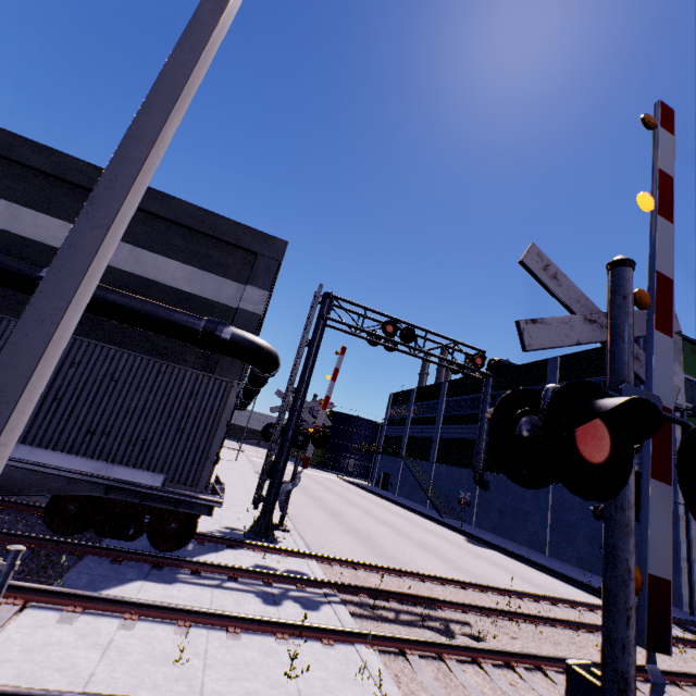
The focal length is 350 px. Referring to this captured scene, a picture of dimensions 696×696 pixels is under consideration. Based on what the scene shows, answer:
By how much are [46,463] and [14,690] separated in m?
4.71

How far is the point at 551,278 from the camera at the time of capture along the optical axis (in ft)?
9.86

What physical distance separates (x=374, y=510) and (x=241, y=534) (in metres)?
18.6

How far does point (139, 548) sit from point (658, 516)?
9428 mm

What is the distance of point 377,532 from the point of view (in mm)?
18656

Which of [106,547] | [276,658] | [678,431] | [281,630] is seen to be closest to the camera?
[276,658]

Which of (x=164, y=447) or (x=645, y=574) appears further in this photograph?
(x=164, y=447)

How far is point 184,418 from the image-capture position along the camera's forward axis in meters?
8.05

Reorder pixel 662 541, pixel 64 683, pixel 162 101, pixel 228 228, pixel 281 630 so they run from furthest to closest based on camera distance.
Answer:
pixel 228 228 > pixel 281 630 > pixel 64 683 > pixel 662 541 > pixel 162 101

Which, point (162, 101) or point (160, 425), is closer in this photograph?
point (162, 101)

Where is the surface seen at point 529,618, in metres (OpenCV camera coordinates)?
(5.23, 7.80, 10.05)

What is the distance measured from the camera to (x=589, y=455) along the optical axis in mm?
2191

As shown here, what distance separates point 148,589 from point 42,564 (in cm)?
201

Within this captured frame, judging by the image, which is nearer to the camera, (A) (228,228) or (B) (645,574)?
(B) (645,574)

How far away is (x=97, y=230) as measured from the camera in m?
2.06

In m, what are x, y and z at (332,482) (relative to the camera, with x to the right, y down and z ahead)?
(-2.03, 17.31, 44.84)

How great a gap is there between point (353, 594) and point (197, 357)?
9.18 m

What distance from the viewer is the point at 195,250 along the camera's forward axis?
45.0ft

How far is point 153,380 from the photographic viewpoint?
8055 mm

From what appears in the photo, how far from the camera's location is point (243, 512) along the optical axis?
14016 millimetres

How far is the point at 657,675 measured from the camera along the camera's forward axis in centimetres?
224

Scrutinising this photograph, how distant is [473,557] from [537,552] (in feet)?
31.9

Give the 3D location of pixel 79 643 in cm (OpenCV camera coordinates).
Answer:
(-344, 379, 447)
